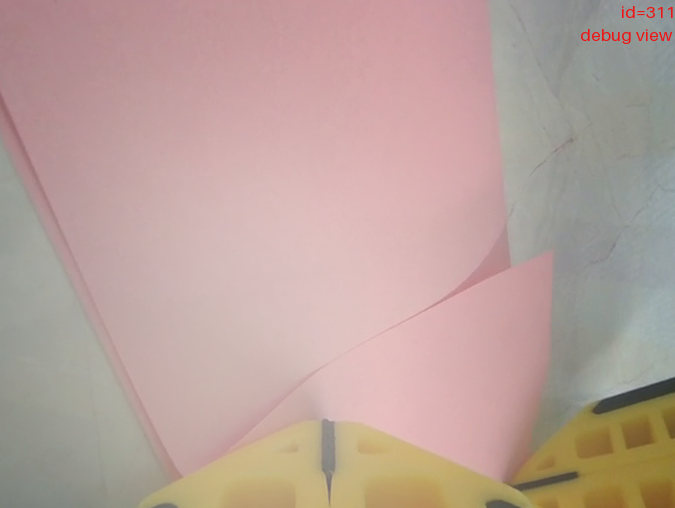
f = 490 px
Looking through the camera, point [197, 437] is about 7.7 centimeters away.
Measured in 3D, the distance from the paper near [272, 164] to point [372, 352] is 4.5 centimeters.
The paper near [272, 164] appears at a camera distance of 8.0 centimeters.
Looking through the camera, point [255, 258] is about 8.0 centimeters away.
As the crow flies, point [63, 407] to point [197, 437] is 2.2 centimeters.
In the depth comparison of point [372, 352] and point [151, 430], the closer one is point [151, 430].
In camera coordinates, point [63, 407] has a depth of 6.3 centimeters.
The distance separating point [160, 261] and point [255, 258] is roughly 1.6 centimeters.
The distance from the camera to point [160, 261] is 7.0 centimeters.
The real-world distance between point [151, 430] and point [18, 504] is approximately 1.8 centimeters.
